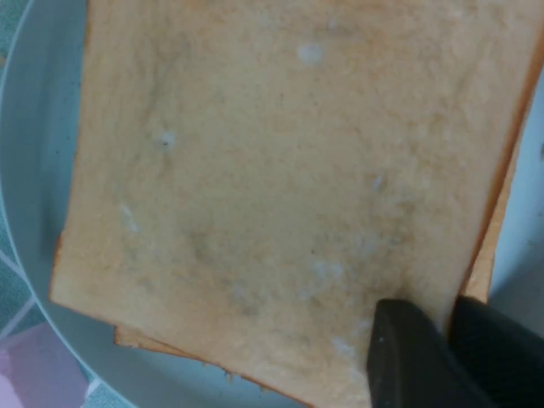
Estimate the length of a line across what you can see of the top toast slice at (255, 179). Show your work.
Physical span ≈ 10.3 cm
Edge pixels: (76, 156), (491, 210)
Span in the image = sqrt((491 - 76)^2 + (210 - 156)^2) = 418 px
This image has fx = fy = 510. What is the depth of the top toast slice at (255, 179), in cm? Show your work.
Distance = focal length * physical span / span in the image = 510 * 10.3 / 418 = 12.6 cm
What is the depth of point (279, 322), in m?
0.12
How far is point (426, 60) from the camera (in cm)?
10.6
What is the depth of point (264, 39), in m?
0.11
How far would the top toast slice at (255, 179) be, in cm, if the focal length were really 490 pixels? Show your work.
Distance = focal length * physical span / span in the image = 490 * 10.3 / 418 = 12.1 cm
